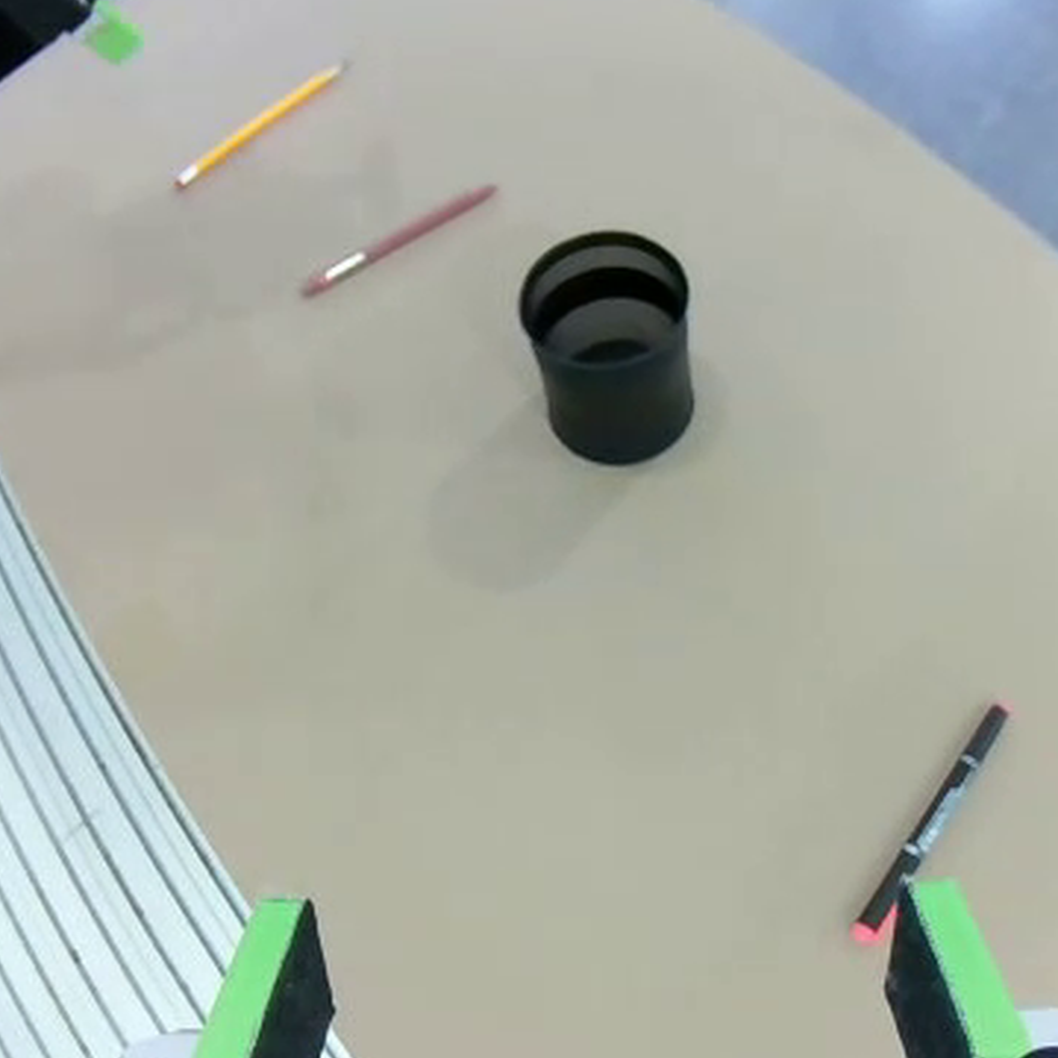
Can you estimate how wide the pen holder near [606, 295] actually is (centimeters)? 7.1 cm
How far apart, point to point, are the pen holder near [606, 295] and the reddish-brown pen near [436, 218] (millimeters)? 172 mm
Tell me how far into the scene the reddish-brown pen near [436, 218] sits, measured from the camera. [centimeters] 65.3 cm
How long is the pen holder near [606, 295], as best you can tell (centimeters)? 12.1 cm
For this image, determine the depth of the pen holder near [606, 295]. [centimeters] 55.0 cm
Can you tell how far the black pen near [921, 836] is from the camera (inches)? 18.9 in
